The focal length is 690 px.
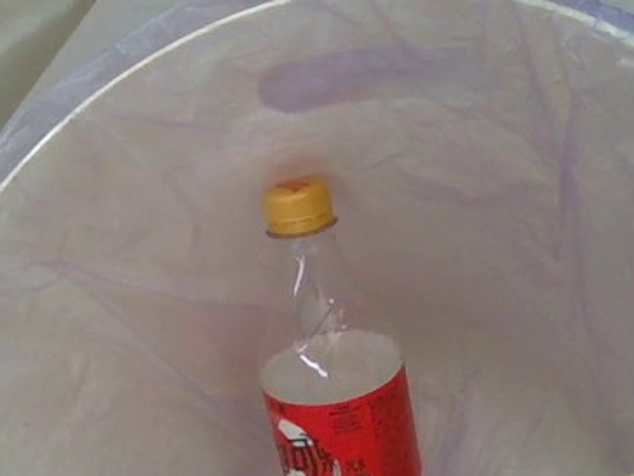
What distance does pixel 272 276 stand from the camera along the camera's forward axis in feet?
1.095

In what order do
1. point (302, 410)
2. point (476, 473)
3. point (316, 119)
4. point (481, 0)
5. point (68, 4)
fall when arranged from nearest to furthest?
point (481, 0)
point (316, 119)
point (302, 410)
point (476, 473)
point (68, 4)

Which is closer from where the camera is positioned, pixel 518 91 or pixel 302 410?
pixel 518 91

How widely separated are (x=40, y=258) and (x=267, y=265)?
4.29 inches

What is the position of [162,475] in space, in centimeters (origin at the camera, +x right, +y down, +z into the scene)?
(-7.9, 12.2, 34.2)

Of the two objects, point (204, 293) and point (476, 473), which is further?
point (476, 473)

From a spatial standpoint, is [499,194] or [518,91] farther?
[499,194]

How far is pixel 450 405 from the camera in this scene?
1.428ft

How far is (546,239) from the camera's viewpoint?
0.986 ft

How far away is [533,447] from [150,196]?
282 mm

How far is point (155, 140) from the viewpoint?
0.273 metres

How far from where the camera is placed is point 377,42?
24.7 centimetres

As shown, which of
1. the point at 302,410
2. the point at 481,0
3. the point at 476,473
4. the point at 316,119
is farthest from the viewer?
the point at 476,473

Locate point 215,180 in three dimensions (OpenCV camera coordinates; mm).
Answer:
(-45, -25, 298)

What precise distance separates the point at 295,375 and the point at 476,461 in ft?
0.555

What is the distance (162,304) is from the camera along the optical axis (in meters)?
0.321

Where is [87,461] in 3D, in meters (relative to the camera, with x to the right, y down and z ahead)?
(-0.101, 0.099, 0.291)

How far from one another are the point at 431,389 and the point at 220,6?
11.05 inches

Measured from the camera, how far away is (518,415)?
43.1 cm

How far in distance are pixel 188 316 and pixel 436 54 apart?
0.563ft

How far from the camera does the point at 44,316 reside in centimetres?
26.8

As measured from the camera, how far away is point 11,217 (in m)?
0.247

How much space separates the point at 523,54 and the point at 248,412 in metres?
0.262
